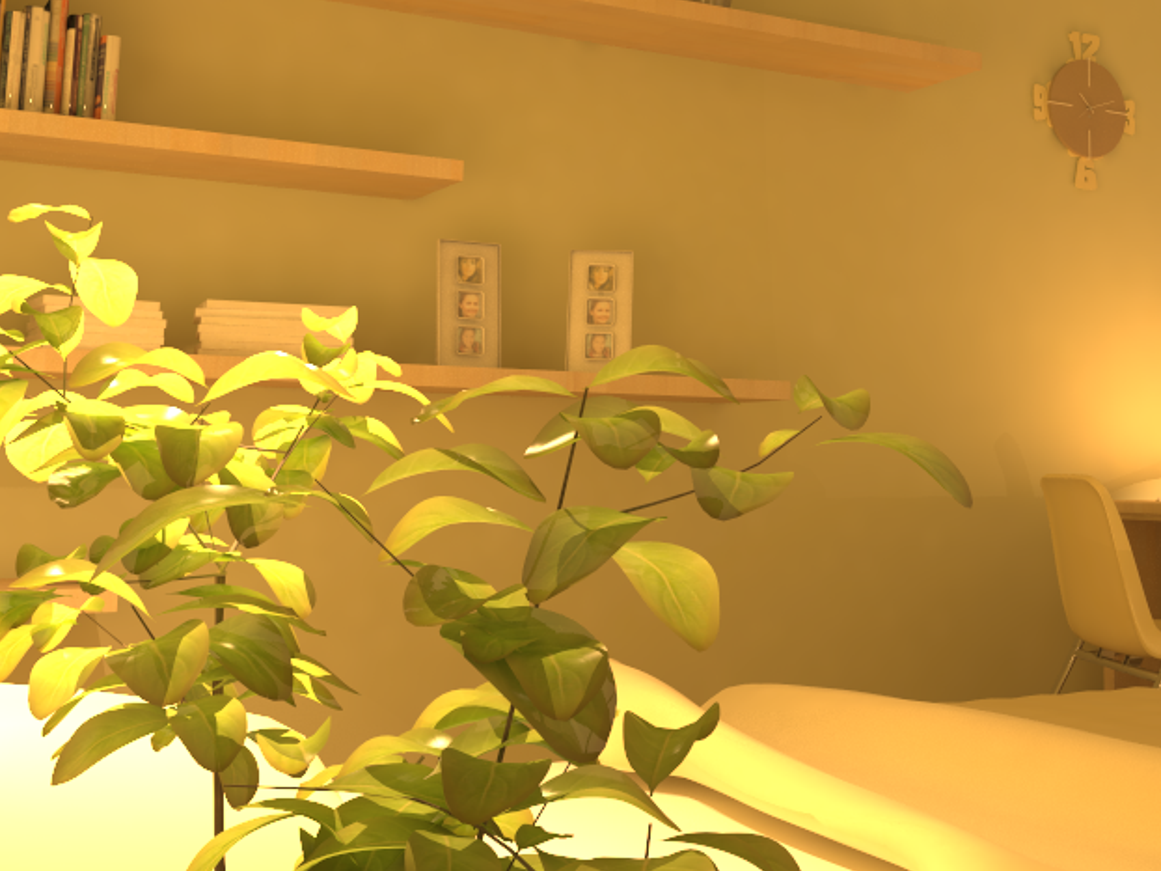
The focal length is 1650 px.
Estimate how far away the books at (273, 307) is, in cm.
314.5
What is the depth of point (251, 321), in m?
3.130
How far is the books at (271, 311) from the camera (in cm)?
315.0
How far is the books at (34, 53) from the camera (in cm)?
296.4
